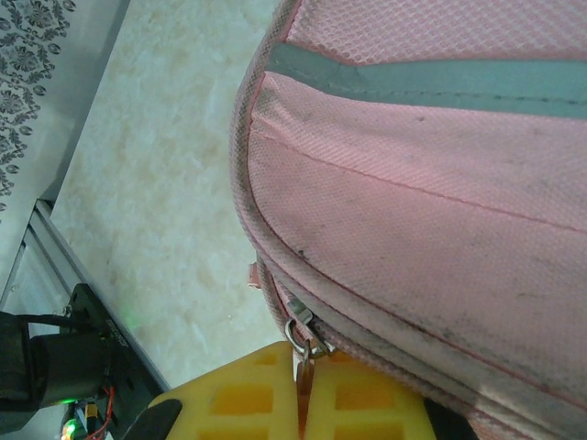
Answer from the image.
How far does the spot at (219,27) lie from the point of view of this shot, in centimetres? 34.2 cm
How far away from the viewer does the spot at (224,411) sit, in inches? 2.6 in
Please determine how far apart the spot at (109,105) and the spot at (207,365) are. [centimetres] 35.2 cm
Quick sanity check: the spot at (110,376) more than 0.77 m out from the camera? No
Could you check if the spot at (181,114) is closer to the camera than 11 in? No
